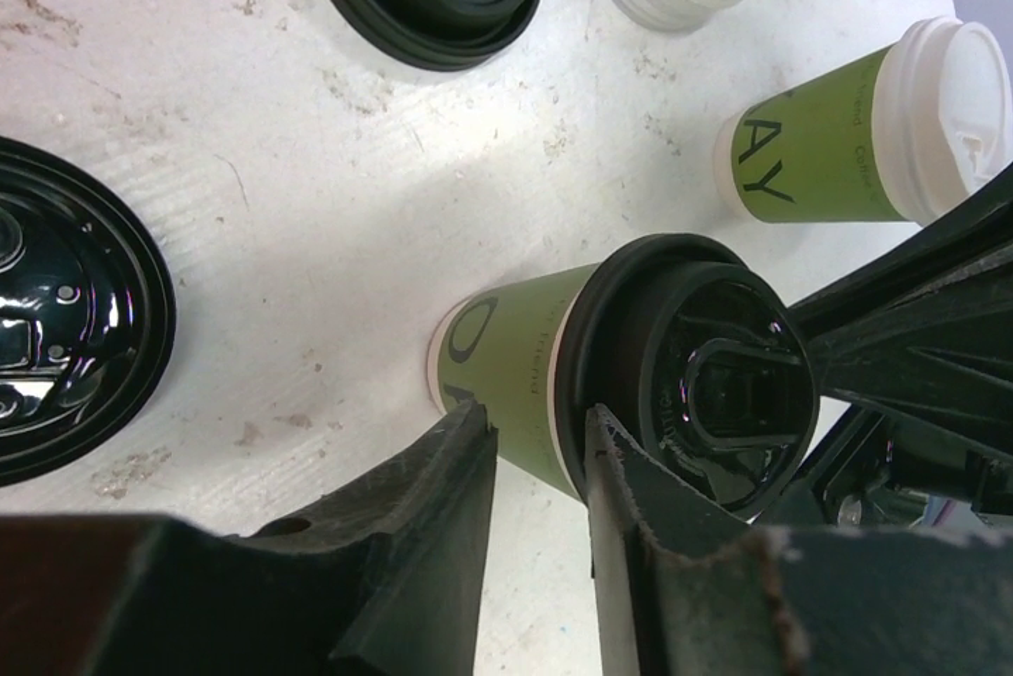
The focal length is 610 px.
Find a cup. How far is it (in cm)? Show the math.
Pixel: (877, 144)
Opposite edges: (834, 71), (910, 220)
Size in pixels = √((910 - 834)² + (220 - 71)²) = 167 px
Real size ≈ 7.6 cm
Distance from the camera = focal length × real size / size in pixels = 610 × 7.6 / 167 = 27.8 cm
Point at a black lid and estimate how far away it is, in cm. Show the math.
Pixel: (69, 295)
Opposite edges: (69, 165), (69, 461)
Size in pixels = 461 - 165 = 296 px
Real size ≈ 7.9 cm
Distance from the camera = focal length × real size / size in pixels = 610 × 7.9 / 296 = 16.3 cm
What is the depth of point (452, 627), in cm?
10.7
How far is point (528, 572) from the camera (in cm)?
28.1
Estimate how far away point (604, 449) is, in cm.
11.2
